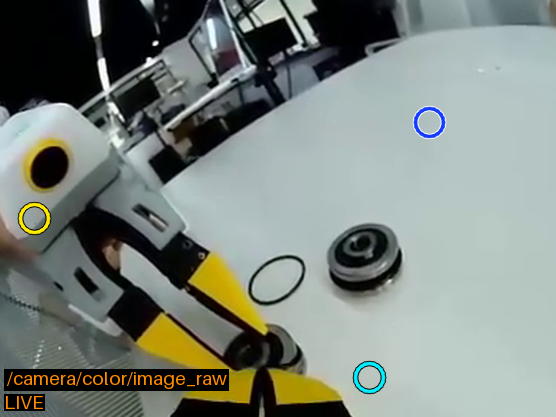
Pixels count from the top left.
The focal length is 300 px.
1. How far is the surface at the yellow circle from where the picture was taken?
11.7 cm
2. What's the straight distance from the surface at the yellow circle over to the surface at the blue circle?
35.8 cm
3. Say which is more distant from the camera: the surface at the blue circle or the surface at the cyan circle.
The surface at the blue circle
